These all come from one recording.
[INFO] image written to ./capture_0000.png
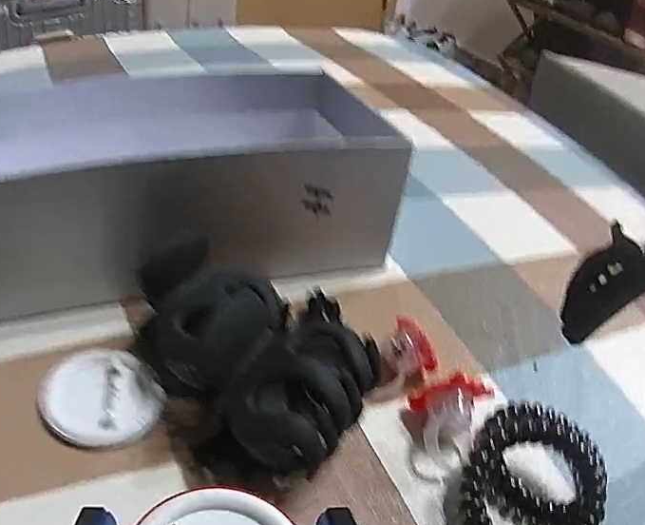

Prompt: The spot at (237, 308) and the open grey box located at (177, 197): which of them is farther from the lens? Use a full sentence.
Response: Of the spot at (237, 308) and the open grey box located at (177, 197), the more remote from the camera is the open grey box located at (177, 197).

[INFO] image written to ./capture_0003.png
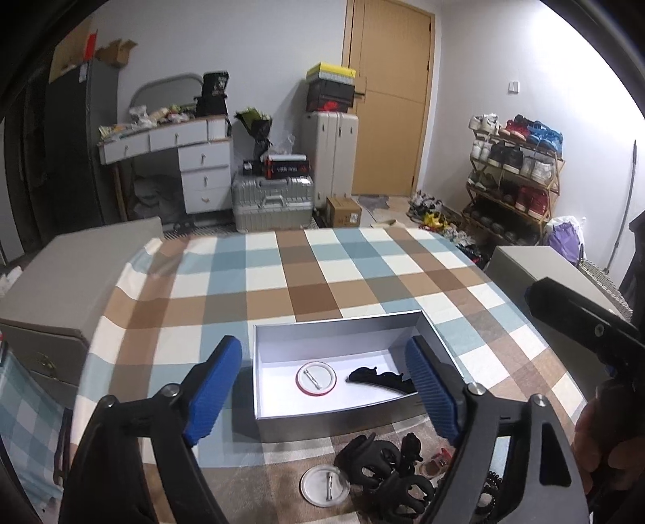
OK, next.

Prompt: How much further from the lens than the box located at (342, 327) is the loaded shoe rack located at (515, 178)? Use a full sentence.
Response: Along the depth axis, the loaded shoe rack located at (515, 178) lies beyond the box located at (342, 327) by 89.5 centimetres.

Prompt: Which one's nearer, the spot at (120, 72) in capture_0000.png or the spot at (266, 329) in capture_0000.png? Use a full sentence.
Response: Between the spot at (120, 72) in capture_0000.png and the spot at (266, 329) in capture_0000.png, the lens is nearest to the spot at (266, 329) in capture_0000.png.

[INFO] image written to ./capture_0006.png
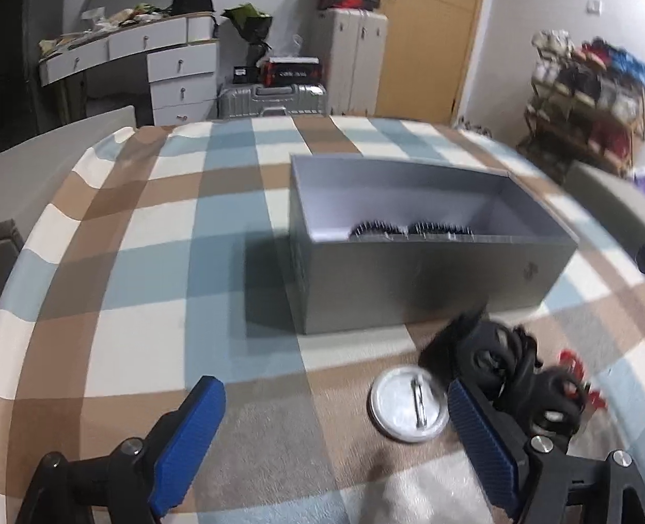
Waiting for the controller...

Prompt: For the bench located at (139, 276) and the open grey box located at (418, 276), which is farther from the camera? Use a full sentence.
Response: Between the bench located at (139, 276) and the open grey box located at (418, 276), the greater distance from the camera belongs to the bench.

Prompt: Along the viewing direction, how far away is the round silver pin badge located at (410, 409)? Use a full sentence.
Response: The scene depth at the round silver pin badge located at (410, 409) is 13.9 centimetres.

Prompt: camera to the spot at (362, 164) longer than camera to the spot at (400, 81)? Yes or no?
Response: no

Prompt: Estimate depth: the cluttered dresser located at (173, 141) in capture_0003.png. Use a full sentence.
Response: Along the camera's viewing axis, the cluttered dresser located at (173, 141) in capture_0003.png is 115.4 centimetres out.

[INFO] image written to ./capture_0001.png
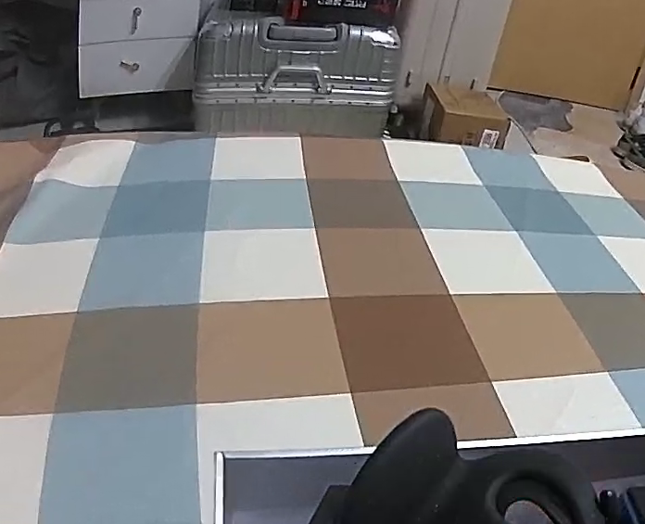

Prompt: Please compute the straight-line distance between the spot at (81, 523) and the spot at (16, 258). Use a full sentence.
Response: The spot at (81, 523) and the spot at (16, 258) sit about 17.8 centimetres from each other.

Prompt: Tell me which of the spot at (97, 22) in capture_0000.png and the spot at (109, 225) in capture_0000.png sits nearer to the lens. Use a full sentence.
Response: Weighing the spot at (97, 22) in capture_0000.png against the spot at (109, 225) in capture_0000.png for camera distance, the nearer is the spot at (109, 225) in capture_0000.png.

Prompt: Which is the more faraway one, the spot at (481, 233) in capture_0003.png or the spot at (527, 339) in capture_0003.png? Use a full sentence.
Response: Between the spot at (481, 233) in capture_0003.png and the spot at (527, 339) in capture_0003.png, the one lying at greater depth is the spot at (481, 233) in capture_0003.png.

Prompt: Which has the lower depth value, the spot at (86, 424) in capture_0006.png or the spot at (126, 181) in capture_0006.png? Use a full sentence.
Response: Depth-wise, of the spot at (86, 424) in capture_0006.png and the spot at (126, 181) in capture_0006.png, the nearer is the spot at (86, 424) in capture_0006.png.

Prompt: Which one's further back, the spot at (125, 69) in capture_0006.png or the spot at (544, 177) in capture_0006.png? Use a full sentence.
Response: Depth comparison of the spot at (125, 69) in capture_0006.png and the spot at (544, 177) in capture_0006.png: the farther is the spot at (125, 69) in capture_0006.png.

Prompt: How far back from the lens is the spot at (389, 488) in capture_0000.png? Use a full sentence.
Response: The camera sees the spot at (389, 488) in capture_0000.png at a depth of 17.8 centimetres.

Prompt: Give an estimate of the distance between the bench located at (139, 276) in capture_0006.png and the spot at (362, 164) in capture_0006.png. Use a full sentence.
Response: The Euclidean distance from the bench located at (139, 276) in capture_0006.png to the spot at (362, 164) in capture_0006.png measures 17.4 centimetres.

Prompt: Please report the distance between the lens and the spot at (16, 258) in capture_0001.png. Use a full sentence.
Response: Seen from the camera, the spot at (16, 258) in capture_0001.png lies at a depth of 29.7 centimetres.

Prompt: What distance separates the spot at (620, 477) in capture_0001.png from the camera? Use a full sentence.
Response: The estimated depth of the spot at (620, 477) in capture_0001.png from the camera is 15.2 centimetres.

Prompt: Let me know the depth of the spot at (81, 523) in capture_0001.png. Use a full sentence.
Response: Relative to the camera, the spot at (81, 523) in capture_0001.png sits at a depth of 17.5 centimetres.

